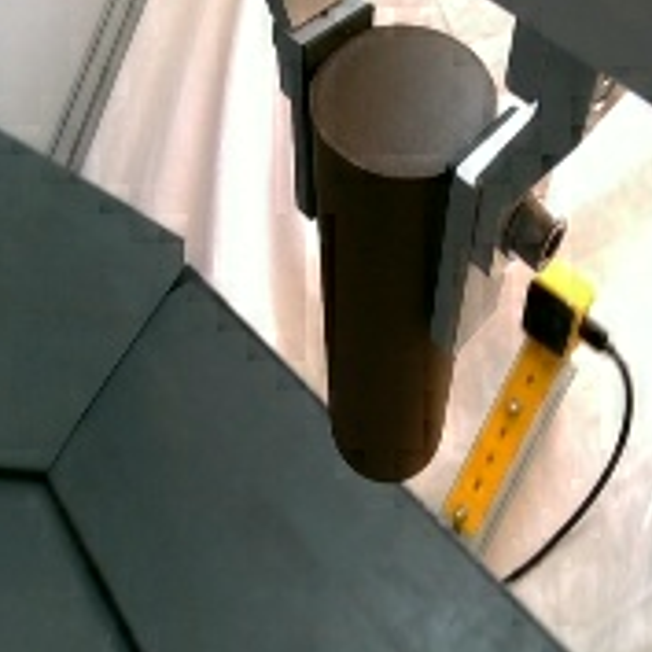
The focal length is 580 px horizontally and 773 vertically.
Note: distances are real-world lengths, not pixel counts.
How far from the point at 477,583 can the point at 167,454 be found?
0.252 m

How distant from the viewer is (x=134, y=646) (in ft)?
1.240

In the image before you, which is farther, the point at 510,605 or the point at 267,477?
the point at 267,477

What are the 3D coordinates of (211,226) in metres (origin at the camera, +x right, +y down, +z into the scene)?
(-0.141, -0.092, 0.728)

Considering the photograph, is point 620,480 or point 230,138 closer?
point 620,480

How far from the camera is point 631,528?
0.404 metres

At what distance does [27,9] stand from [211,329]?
0.558 metres

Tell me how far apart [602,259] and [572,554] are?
0.192 metres

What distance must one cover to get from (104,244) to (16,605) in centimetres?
26.6

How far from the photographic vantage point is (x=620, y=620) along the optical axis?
1.241 feet

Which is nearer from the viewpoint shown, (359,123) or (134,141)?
(359,123)

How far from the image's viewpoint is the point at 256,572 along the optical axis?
0.403 meters

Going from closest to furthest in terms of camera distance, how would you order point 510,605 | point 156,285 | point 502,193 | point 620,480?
point 502,193
point 510,605
point 620,480
point 156,285

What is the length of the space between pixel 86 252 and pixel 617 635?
0.485 m

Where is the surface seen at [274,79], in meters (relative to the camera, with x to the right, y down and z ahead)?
(-0.063, -0.230, 0.733)

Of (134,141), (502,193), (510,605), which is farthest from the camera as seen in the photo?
(134,141)

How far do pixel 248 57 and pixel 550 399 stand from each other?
0.505 m

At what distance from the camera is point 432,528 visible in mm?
422

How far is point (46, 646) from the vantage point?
1.129 ft

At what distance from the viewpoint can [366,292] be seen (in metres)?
0.133

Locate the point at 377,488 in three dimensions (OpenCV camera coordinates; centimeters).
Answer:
(4.0, 9.5, 44.4)

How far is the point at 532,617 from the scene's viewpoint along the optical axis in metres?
0.380

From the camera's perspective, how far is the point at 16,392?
45.3cm
